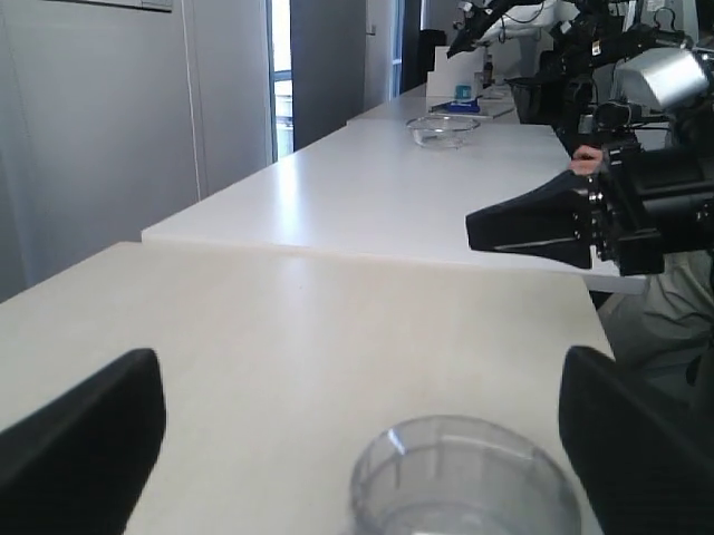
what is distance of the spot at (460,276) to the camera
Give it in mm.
745 mm or so.
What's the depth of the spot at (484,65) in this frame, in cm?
Somewhere near 312.3 cm.
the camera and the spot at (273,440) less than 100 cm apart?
yes
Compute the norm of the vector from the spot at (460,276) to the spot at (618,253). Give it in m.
I'd say 0.480 m.
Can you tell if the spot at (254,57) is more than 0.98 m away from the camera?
yes
